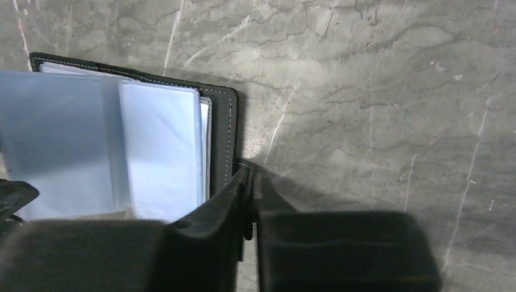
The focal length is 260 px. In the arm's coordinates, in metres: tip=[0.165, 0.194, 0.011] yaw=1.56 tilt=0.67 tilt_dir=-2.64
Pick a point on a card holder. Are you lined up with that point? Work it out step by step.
Card holder: pixel (223, 95)
Spot straight below the gripper: (255, 175)
Error right in the picture: about -0.016 m
Error up in the picture: about 0.045 m
Picture right, in the arm's axes = (cos(yaw), sin(yaw)) = (cos(1.56), sin(1.56)) = (0.011, 1.000)
Picture up, in the arm's axes = (-sin(yaw), cos(yaw)) = (-1.000, 0.011)
Move = error right * picture right + error up * picture up = -0.016 * (0.011, 1.000) + 0.045 * (-1.000, 0.011) = (-0.045, -0.016) m
Target = tip + move = (0.165, 0.194) + (-0.045, -0.016) = (0.120, 0.178) m
Distance to move = sqrt((-0.045)^2 + (-0.016)^2) = 0.048 m
Lined up (within 0.02 m)? 0.048 >= 0.02, so no
